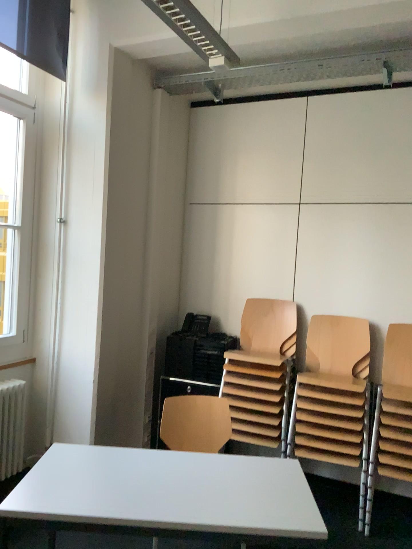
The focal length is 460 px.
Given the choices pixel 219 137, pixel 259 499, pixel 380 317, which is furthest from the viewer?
pixel 219 137

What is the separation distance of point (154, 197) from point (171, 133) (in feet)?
2.18

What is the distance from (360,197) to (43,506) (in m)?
2.81

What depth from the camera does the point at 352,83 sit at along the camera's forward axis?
3.31 metres

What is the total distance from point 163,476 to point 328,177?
2.46 metres

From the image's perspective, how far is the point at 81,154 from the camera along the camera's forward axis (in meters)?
3.08

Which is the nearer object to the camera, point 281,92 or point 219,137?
point 281,92

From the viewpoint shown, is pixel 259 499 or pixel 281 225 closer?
pixel 259 499

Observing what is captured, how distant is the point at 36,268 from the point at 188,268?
133 centimetres

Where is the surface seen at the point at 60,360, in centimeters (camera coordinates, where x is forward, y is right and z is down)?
(318, -101, 64)

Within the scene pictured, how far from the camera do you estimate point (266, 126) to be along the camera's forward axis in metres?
3.67

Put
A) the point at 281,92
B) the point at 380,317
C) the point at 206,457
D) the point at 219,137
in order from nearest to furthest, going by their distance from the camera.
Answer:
the point at 206,457
the point at 380,317
the point at 281,92
the point at 219,137

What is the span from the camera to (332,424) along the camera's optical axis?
2.93 meters

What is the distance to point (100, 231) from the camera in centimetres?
304

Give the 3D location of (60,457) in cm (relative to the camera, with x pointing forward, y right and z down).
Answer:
(203, -64, 84)

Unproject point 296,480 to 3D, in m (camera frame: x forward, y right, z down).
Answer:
(1.97, 0.39, 0.91)

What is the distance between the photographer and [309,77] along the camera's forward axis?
11.1ft

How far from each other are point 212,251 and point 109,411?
1.53 m

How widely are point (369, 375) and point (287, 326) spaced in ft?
2.18

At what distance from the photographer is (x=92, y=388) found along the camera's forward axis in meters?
3.06

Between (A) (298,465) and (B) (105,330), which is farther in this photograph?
(B) (105,330)

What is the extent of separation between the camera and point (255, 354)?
138 inches

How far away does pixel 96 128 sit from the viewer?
3.05 metres
